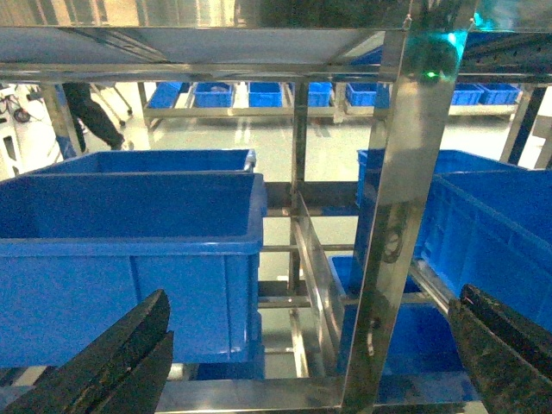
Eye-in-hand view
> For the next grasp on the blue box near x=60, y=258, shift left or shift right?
left
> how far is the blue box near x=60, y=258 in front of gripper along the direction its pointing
22.1 cm
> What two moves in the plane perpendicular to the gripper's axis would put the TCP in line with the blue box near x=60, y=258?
24.4 cm to the left, then 15.7 cm down
